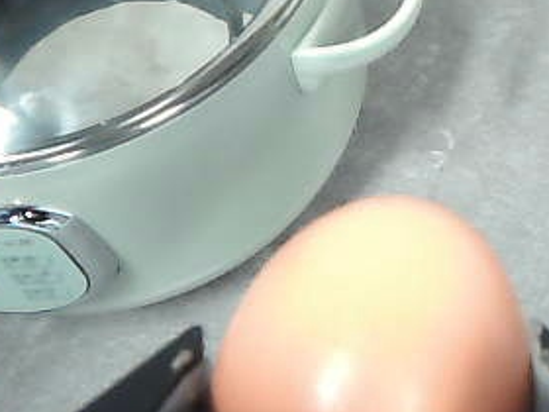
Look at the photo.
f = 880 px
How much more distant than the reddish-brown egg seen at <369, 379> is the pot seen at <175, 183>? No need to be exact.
9in
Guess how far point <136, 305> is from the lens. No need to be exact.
15in
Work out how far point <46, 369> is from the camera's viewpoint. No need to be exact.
16in
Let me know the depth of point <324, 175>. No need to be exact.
15in
